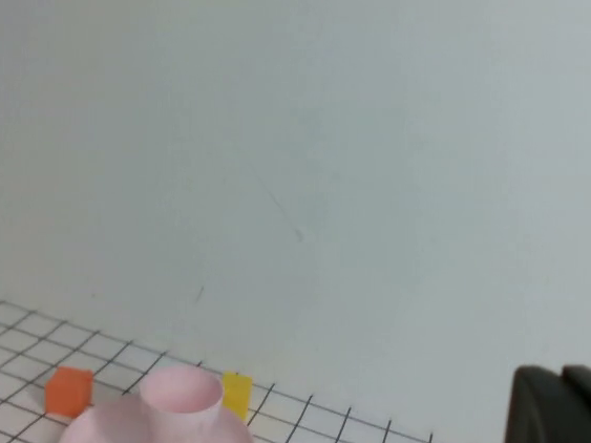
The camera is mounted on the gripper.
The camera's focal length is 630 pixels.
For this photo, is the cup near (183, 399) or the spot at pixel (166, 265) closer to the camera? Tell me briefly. The cup near (183, 399).
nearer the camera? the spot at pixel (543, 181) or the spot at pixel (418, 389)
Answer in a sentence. The spot at pixel (543, 181) is nearer the lens.
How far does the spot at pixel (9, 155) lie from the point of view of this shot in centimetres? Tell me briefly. Depth: 74.8 centimeters.
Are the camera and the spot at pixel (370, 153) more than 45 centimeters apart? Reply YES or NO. YES
